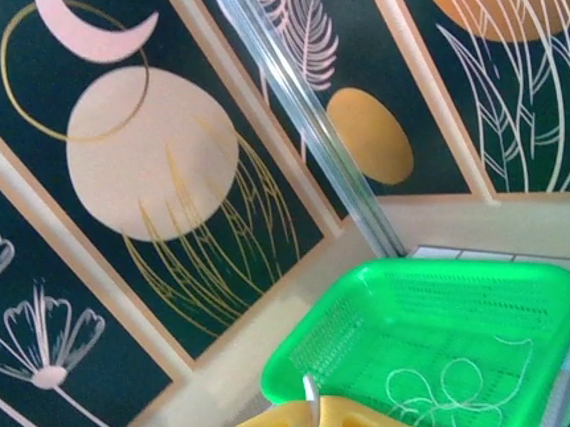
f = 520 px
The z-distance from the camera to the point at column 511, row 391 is 56 cm.
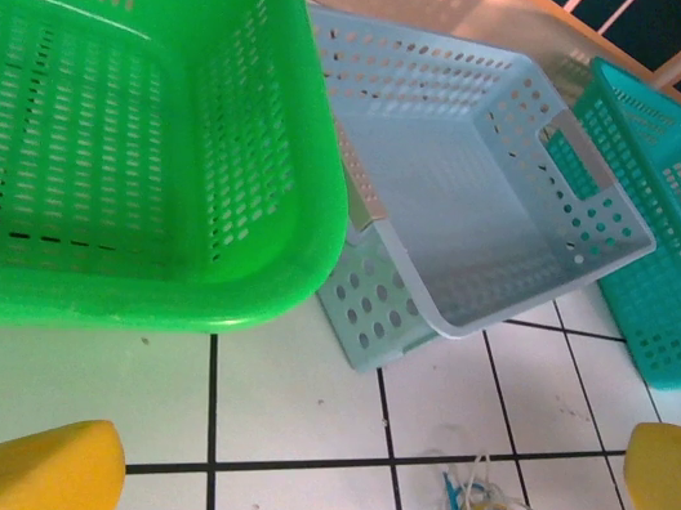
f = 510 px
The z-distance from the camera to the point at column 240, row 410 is 25 cm.
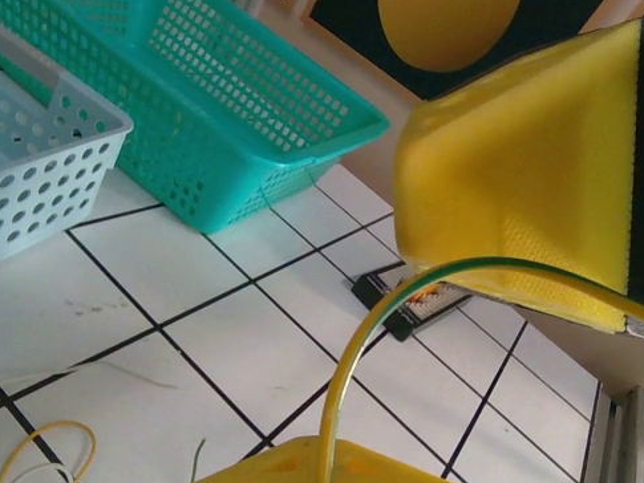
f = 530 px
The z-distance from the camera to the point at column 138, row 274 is 36 cm.
